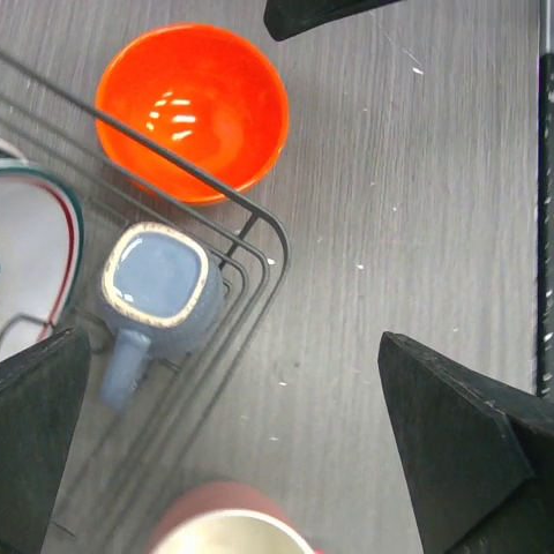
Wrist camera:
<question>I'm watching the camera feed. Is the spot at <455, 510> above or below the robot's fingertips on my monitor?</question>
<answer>Below.</answer>
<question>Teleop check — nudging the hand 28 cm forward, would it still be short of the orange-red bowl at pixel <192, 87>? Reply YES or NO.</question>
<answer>NO.</answer>
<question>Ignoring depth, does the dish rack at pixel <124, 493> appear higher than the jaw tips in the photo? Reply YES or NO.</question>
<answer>NO.</answer>
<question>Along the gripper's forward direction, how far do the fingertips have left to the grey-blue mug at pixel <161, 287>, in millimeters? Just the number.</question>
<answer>53</answer>
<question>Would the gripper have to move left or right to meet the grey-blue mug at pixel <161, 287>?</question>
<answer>left</answer>
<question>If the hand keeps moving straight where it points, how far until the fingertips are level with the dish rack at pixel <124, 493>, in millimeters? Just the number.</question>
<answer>12</answer>
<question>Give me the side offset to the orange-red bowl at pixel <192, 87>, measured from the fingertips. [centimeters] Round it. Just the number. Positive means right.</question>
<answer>-3</answer>
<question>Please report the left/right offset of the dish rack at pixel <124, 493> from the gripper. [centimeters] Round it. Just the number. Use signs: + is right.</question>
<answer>-7</answer>
